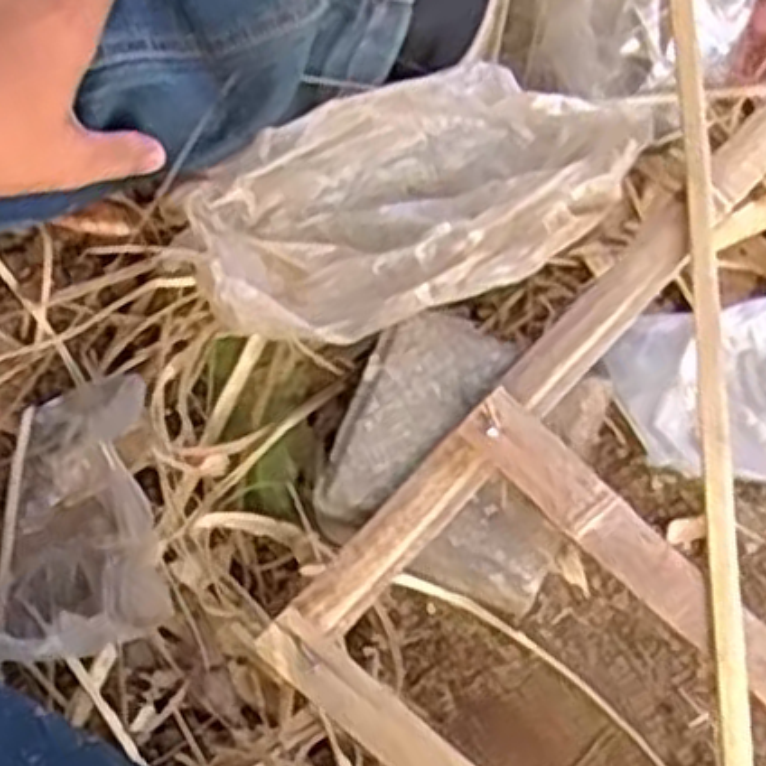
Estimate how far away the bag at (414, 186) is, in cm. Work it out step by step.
Endpoints: (198, 278), (654, 109)
True span ≈ 21.3 cm
Span in pixels = √((654 − 198)² + (278 − 109)²) = 486 px
Focal length ≈ 1230 px
Distance from the camera = focal length × true span ÷ span in pixels = 1230 × 21.3 ÷ 486 = 53.9 cm
